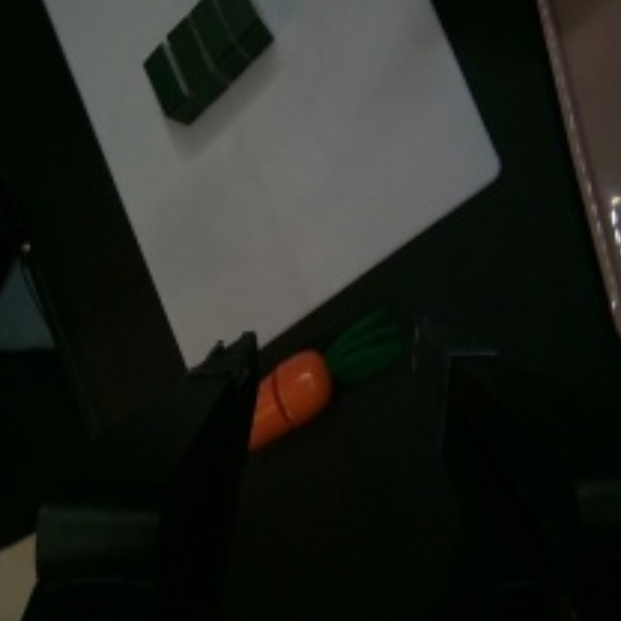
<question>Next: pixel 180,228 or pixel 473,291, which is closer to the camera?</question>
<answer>Pixel 473,291</answer>
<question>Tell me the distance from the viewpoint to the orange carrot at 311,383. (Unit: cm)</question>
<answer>35.2 centimeters</answer>
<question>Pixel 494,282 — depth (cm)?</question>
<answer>35.2 centimeters</answer>
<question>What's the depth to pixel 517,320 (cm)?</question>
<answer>35.0 centimeters</answer>
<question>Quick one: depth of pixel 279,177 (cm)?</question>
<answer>39.7 centimeters</answer>
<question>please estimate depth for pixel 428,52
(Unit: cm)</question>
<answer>37.0 centimeters</answer>
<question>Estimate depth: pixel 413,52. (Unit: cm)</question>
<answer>37.3 centimeters</answer>
